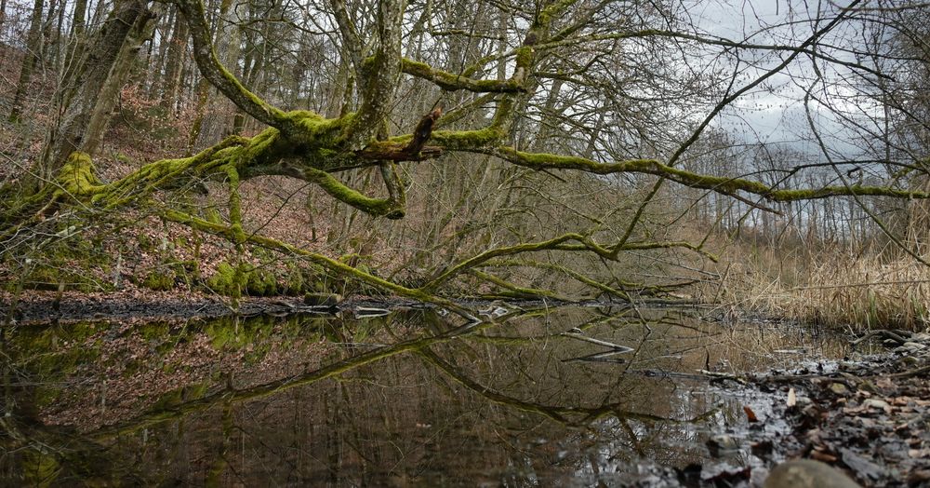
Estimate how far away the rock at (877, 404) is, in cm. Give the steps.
Edge pixels: (863, 401), (891, 408)
Actual span ≈ 14.9 cm
Apparent span = √((891 - 863)² + (408 - 401)²) = 29 px
Focal length ≈ 550 px
Depth = focal length · actual span / apparent span = 550 · 14.9 / 29 = 282.6 cm
